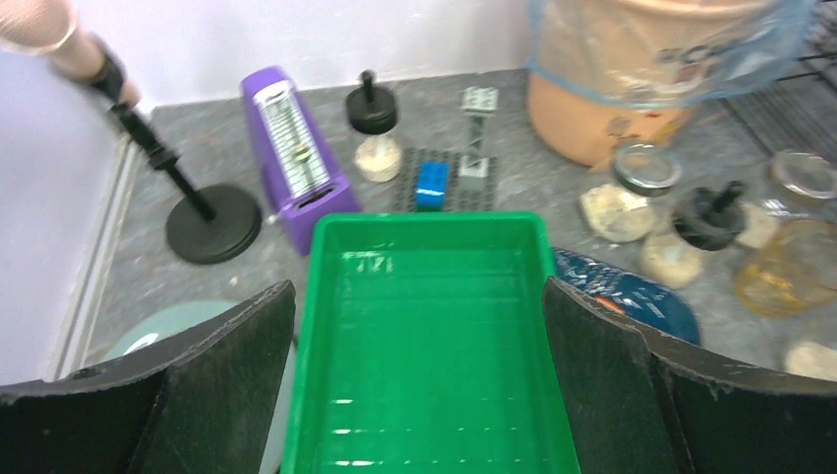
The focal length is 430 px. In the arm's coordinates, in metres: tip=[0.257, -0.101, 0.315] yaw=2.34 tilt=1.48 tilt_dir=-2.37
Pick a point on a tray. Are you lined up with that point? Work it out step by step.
Tray: at (428, 392)
Going straight down, the gripper lands at: (422, 442)
Offset right in the picture ≈ 0.006 m
Offset up in the picture ≈ 0.045 m
Picture right, in the arm's axes = (cos(yaw), sin(yaw)) = (cos(2.34), sin(2.34)) = (-0.696, 0.718)
Picture up, in the arm's axes = (-sin(yaw), cos(yaw)) = (-0.718, -0.696)
Move = offset right × picture right + offset up × picture up = 0.006 × (-0.696, 0.718) + 0.045 × (-0.718, -0.696) = (-0.036, -0.027) m
New position = tip + move = (0.257, -0.101) + (-0.036, -0.027) = (0.221, -0.128) m
Distance to move = √((-0.036)² + (-0.027)²) = 0.045 m
Lined up (within 0.02 m)? 0.045 ≥ 0.02, so no
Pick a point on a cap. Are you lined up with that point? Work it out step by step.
Cap: at (370, 101)
Going straight down, the gripper lands at: (422, 442)
Offset right in the picture ≈ -0.060 m
Offset up in the picture ≈ 0.338 m
Picture right, in the arm's axes = (cos(yaw), sin(yaw)) = (cos(2.34), sin(2.34)) = (-0.696, 0.718)
Picture up, in the arm's axes = (-sin(yaw), cos(yaw)) = (-0.718, -0.696)
Move = offset right × picture right + offset up × picture up = -0.060 × (-0.696, 0.718) + 0.338 × (-0.718, -0.696) = (-0.201, -0.278) m
New position = tip + move = (0.257, -0.101) + (-0.201, -0.278) = (0.056, -0.379) m
Distance to move = √((-0.201)² + (-0.278)²) = 0.343 m
Lined up (within 0.02 m)? 0.343 ≥ 0.02, so no
